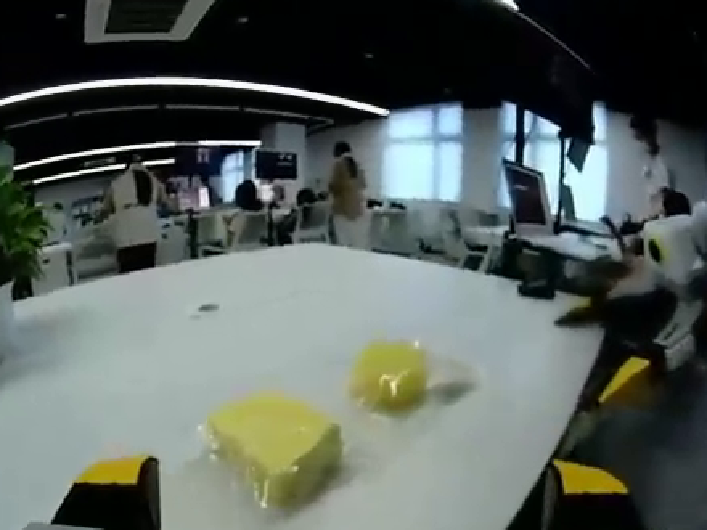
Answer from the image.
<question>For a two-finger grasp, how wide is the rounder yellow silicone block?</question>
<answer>7.9 centimeters</answer>
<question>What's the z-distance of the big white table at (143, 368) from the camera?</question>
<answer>38.5 centimeters</answer>
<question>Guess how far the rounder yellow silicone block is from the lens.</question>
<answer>32.9 centimeters</answer>
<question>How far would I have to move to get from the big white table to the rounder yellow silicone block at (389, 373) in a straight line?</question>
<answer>31.9 centimeters</answer>
